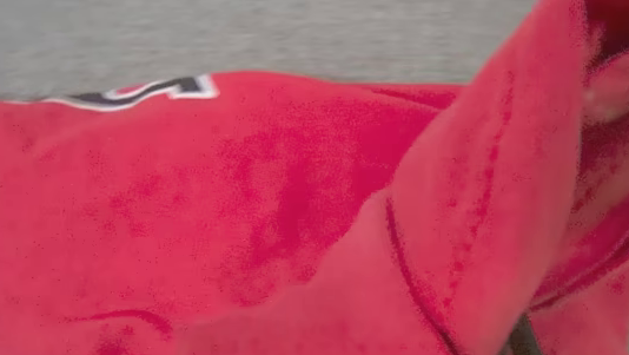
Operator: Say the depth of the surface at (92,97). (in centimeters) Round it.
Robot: 21 cm from the camera.
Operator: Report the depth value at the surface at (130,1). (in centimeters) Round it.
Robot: The camera is 23 cm from the surface at (130,1).
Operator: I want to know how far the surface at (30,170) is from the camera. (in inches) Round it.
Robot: I'd say 8 in.
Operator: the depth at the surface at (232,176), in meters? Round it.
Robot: Approximately 0.19 m.
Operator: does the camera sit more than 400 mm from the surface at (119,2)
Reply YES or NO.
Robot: NO.
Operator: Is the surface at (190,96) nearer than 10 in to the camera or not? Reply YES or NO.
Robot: YES.
